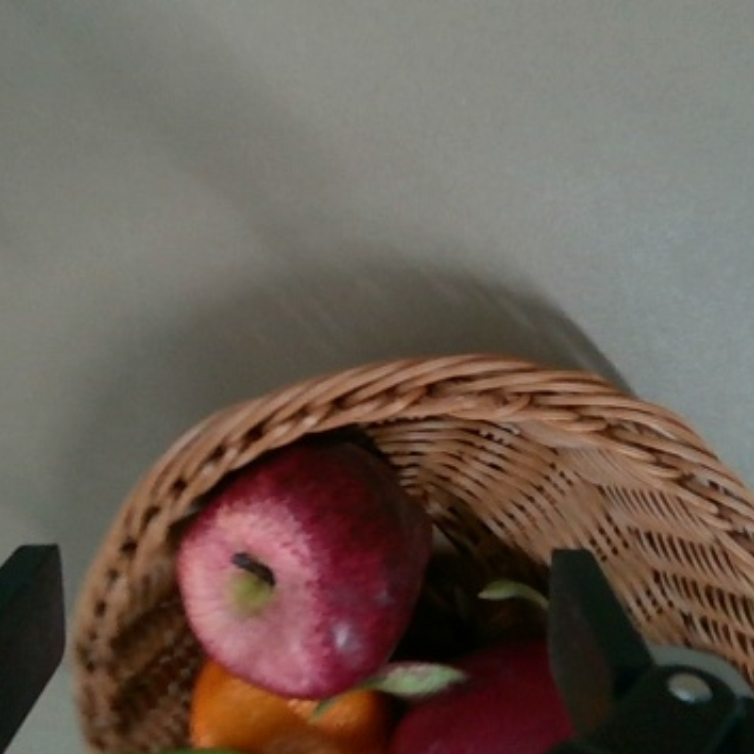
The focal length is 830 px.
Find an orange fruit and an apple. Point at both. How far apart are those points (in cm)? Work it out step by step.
Orange fruit: pixel (277, 731), depth: about 26.6 cm
Apple: pixel (301, 563), depth: about 22.9 cm
Difference across the image: about 6.8 cm
Depth difference = 26.6 - 22.9 = 3.7 cm
Straight-line distance = sqrt(difference across the image^2 + depth difference^2) = sqrt(6.8^2 + 3.7^2) = 7.7 cm
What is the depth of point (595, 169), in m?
0.29
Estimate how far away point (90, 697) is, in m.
0.27
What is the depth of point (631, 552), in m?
0.31
